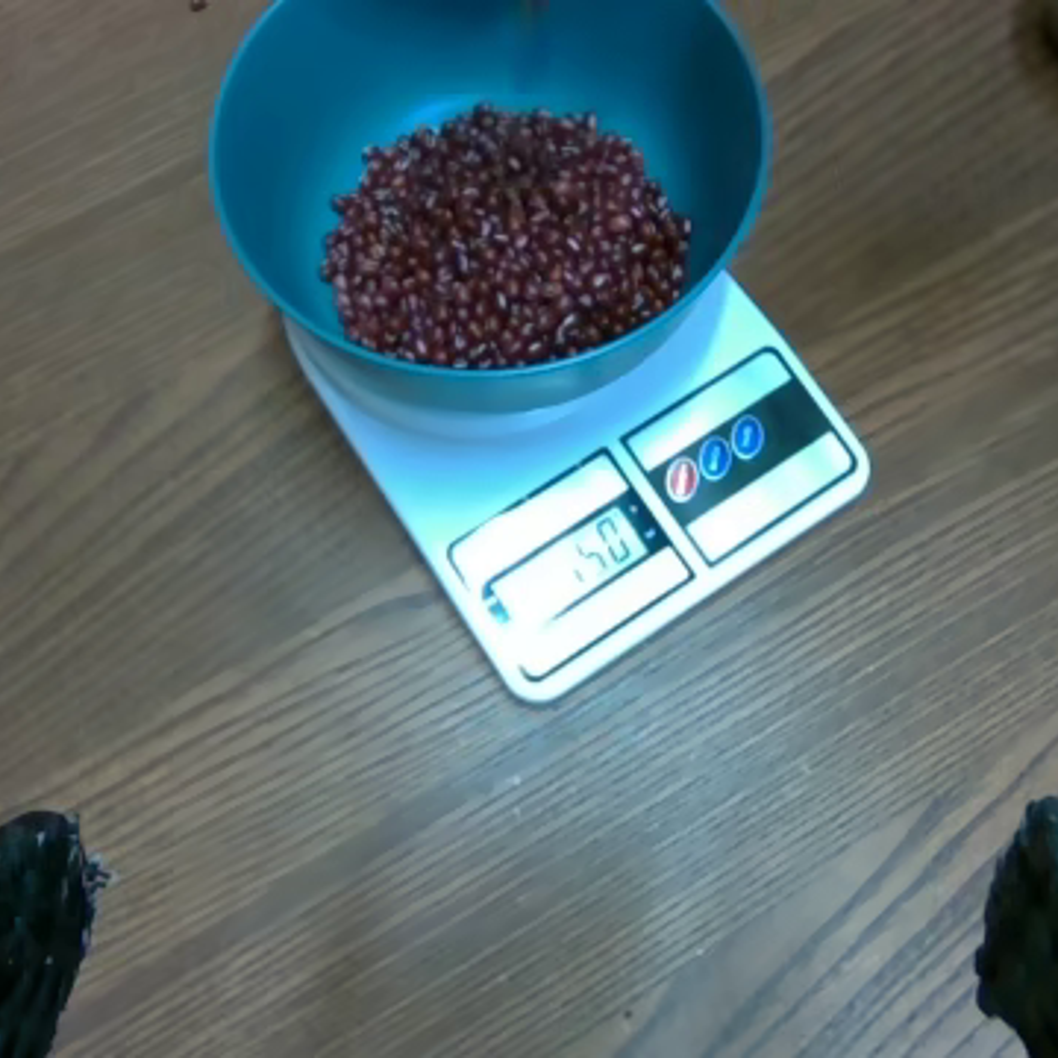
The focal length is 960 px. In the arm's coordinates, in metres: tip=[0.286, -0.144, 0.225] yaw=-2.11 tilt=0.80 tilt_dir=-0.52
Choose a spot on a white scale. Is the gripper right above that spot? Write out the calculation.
White scale: at (592, 509)
Where the gripper would land: (558, 872)
Offset right in the image ≈ 0.011 m
Offset up in the image ≈ 0.120 m
Image right, in the arm's axes = (cos(yaw), sin(yaw)) = (cos(-2.11), sin(-2.11)) = (-0.513, -0.858)
Image up, in the arm's axes = (-sin(yaw), cos(yaw)) = (0.858, -0.513)
Move = offset right × image right + offset up × image up = 0.011 × (-0.513, -0.858) + 0.120 × (0.858, -0.513) = (0.097, -0.071) m
New position = tip + move = (0.286, -0.144) + (0.097, -0.071) = (0.383, -0.215) m
Length of the move = √(0.097² + (-0.071)²) = 0.120 m
Lined up (within 0.02 m)? 0.120 ≥ 0.02, so no
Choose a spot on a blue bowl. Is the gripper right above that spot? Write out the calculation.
Blue bowl: at (357, 72)
Where the gripper would land: (558, 872)
Offset right in the image ≈ -0.071 m
Offset up in the image ≈ 0.257 m
Image right, in the arm's axes = (cos(yaw), sin(yaw)) = (cos(-2.11), sin(-2.11)) = (-0.513, -0.858)
Image up, in the arm's axes = (-sin(yaw), cos(yaw)) = (0.858, -0.513)
Move = offset right × image right + offset up × image up = -0.071 × (-0.513, -0.858) + 0.257 × (0.858, -0.513) = (0.257, -0.071) m
New position = tip + move = (0.286, -0.144) + (0.257, -0.071) = (0.543, -0.215) m
Length of the move = √(0.257² + (-0.071)²) = 0.267 m
Lined up (within 0.02 m)? 0.267 ≥ 0.02, so no
